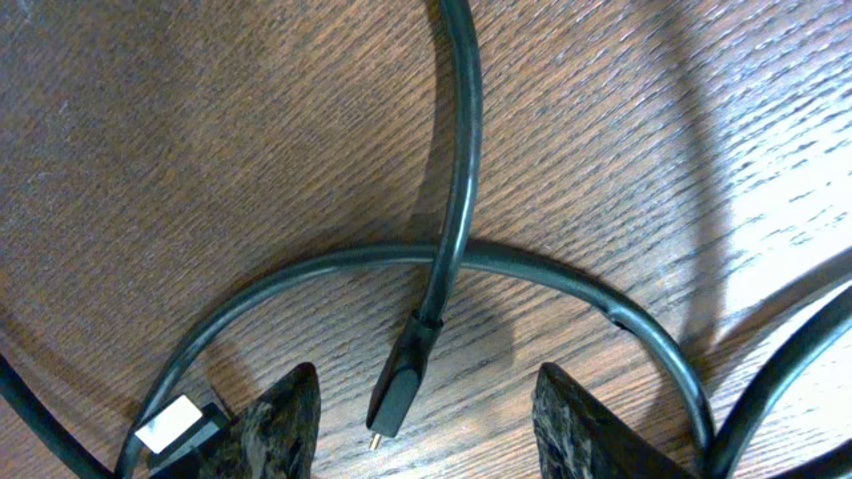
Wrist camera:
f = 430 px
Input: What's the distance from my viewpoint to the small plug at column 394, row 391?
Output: 0.098 meters
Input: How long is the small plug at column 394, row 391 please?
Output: 0.028 meters
